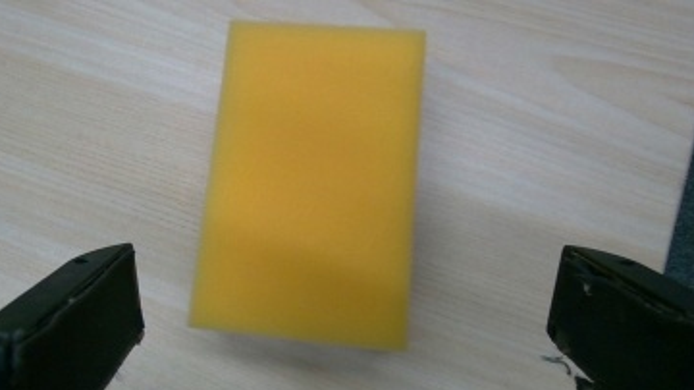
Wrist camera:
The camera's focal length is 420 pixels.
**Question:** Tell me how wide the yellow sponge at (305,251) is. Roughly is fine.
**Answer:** That'd be about 66 mm.

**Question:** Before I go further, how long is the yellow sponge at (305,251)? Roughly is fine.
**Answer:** Maybe 104 mm.

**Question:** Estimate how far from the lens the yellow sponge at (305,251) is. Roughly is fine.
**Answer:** 132 mm from the camera.

